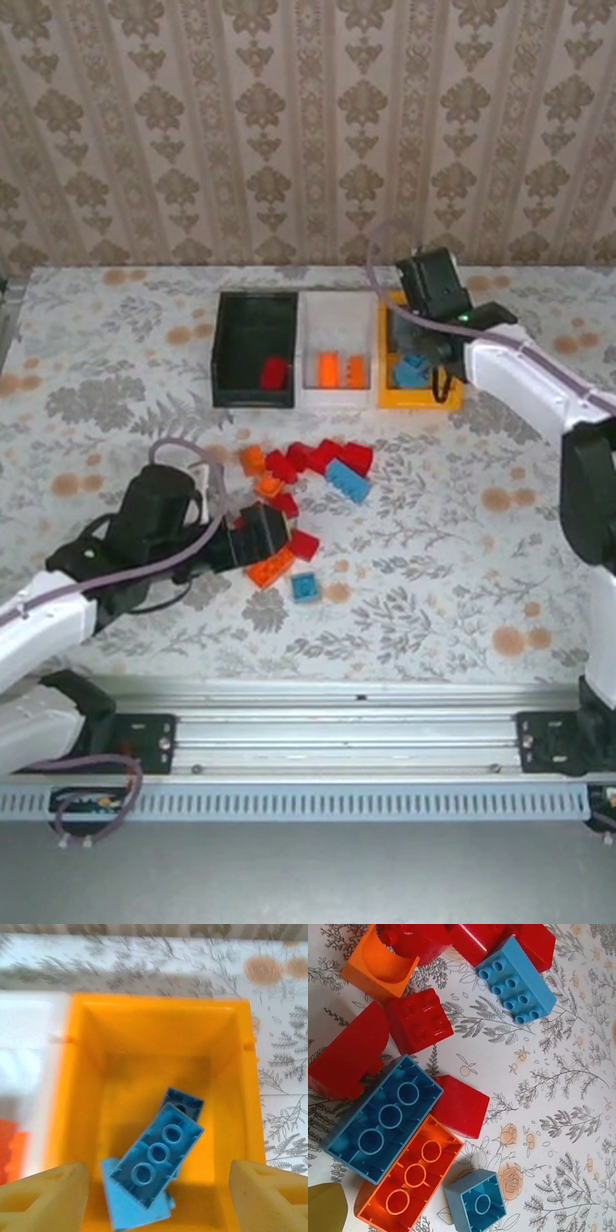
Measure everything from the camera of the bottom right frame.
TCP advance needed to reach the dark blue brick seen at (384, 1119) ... 0.06 m
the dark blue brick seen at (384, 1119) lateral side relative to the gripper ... left
